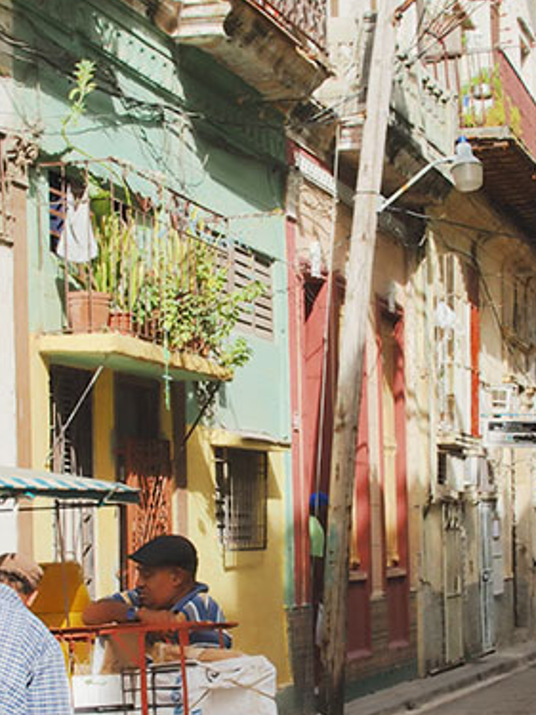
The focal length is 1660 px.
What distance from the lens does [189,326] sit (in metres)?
12.7

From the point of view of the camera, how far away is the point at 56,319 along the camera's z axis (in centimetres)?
1172

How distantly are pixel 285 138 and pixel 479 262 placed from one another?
9.40 meters

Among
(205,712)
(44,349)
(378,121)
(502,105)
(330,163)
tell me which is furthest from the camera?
(502,105)

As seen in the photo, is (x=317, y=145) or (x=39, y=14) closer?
(x=39, y=14)

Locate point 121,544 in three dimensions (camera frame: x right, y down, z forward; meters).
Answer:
(-1.14, 1.45, 12.77)

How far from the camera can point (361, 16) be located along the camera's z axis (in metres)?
18.2

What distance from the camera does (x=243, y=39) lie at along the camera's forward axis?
14665 millimetres

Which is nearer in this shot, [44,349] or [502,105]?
[44,349]

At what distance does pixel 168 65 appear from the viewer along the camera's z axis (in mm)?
14256

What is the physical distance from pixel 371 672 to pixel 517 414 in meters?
8.03

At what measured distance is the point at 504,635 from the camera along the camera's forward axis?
25447 mm

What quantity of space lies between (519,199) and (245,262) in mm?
10633

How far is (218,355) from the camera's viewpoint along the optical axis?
43.8ft

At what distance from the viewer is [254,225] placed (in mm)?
16018

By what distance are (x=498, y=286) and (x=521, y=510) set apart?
3.74 metres

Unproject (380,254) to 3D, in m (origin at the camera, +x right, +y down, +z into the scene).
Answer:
(1.36, -1.24, 20.18)

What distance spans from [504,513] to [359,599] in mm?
8301

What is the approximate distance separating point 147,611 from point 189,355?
647 centimetres

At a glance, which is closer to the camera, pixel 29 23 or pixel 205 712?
pixel 205 712

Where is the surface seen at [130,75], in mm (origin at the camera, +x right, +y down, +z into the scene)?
(-1095, -2241, 13439)

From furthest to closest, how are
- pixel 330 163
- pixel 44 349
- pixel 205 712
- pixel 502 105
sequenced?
pixel 502 105
pixel 330 163
pixel 44 349
pixel 205 712

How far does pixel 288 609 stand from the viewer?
1615cm
